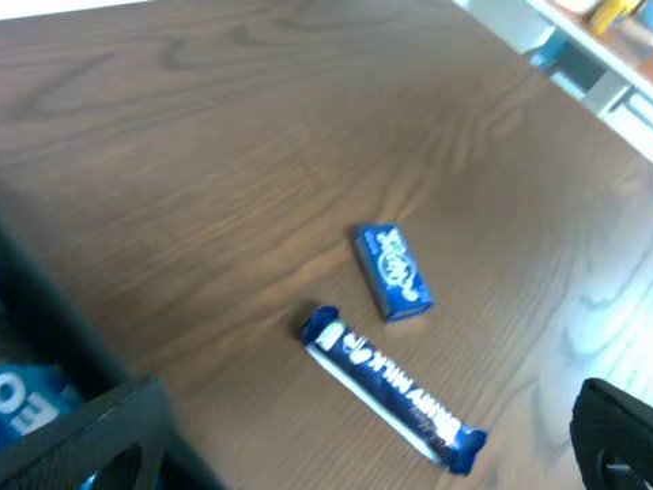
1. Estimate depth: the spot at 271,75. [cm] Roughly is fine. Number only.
47
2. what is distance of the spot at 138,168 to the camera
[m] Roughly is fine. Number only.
0.35
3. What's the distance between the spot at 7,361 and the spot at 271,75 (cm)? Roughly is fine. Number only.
36
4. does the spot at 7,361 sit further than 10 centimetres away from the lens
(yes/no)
yes
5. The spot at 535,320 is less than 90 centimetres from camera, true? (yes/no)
yes
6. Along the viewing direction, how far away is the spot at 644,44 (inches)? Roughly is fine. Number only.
39
